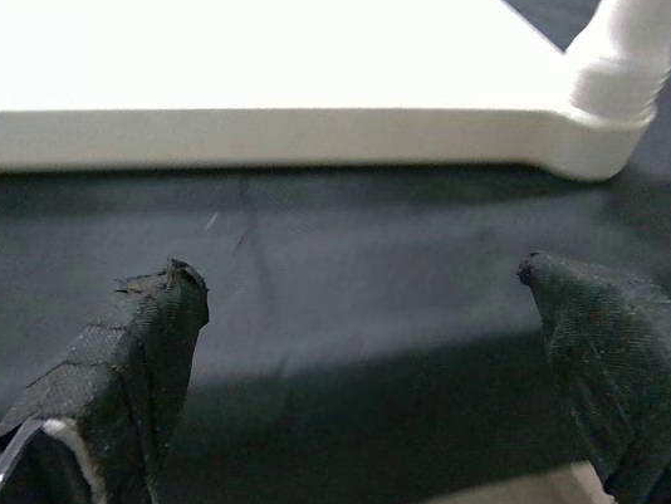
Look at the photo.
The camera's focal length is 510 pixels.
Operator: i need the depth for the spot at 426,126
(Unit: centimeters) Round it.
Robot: It's roughly 29 centimeters from the lens.
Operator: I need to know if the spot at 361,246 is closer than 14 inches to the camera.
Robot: Yes
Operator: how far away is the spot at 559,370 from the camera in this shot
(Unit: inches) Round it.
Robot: Around 4 inches.
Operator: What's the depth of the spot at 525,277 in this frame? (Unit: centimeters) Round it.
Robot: It's 11 centimeters away.
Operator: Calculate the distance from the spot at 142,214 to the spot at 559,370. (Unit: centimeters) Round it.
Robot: Somewhere around 22 centimeters.
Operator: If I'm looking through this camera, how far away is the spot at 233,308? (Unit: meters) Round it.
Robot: I'd estimate 0.21 meters.
